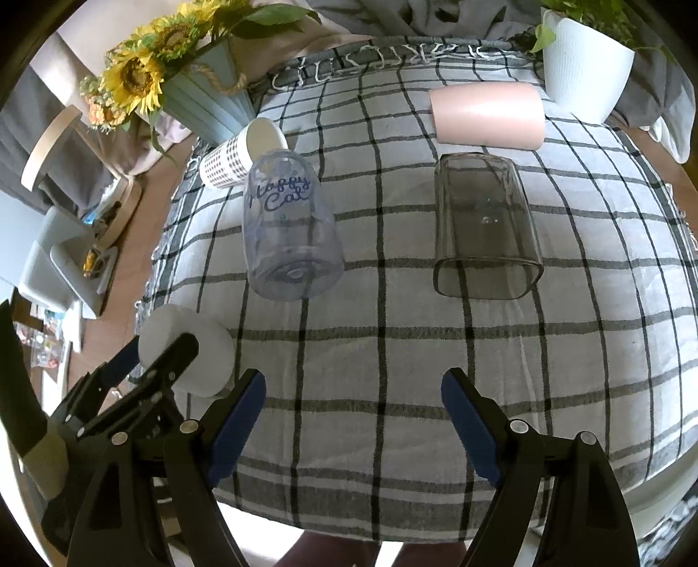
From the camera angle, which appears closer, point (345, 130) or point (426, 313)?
point (426, 313)

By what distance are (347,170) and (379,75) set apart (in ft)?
0.764

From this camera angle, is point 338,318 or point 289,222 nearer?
point 289,222

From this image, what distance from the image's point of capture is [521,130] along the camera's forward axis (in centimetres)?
16.8

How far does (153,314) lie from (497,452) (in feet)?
0.730

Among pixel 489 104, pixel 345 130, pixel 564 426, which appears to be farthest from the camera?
pixel 345 130

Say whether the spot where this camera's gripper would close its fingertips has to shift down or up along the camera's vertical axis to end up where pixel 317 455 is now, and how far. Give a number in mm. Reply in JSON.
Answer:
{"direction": "down", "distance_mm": 71}

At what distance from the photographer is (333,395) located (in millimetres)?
175

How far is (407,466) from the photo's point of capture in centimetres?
14.6

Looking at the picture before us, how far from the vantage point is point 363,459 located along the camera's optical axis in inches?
6.09

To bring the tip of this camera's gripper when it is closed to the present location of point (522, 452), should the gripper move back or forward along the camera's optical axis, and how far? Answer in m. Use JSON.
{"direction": "back", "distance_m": 0.073}

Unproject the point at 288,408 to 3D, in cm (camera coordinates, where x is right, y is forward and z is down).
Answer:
(-4.7, 17.9, 7.8)

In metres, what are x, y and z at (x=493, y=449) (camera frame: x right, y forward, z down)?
(0.041, 0.062, 0.044)

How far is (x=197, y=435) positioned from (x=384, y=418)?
124 millimetres

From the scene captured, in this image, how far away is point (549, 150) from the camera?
0.195 metres

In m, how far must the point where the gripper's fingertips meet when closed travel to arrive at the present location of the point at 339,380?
0.053

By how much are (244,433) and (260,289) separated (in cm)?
10.6

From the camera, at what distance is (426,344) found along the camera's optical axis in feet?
0.561

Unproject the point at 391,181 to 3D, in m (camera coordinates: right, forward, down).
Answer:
(0.035, 0.224, -0.107)

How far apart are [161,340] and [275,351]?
0.089 m

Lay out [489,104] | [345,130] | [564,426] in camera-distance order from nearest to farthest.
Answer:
1. [564,426]
2. [489,104]
3. [345,130]

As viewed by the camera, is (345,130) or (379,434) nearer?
(379,434)

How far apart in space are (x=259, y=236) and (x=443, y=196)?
0.123 m

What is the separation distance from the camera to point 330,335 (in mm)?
190

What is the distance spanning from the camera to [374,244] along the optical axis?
0.207m

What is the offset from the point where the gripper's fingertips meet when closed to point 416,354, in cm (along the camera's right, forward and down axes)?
(4.0, 4.1, 0.0)

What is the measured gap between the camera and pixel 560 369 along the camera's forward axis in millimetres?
138
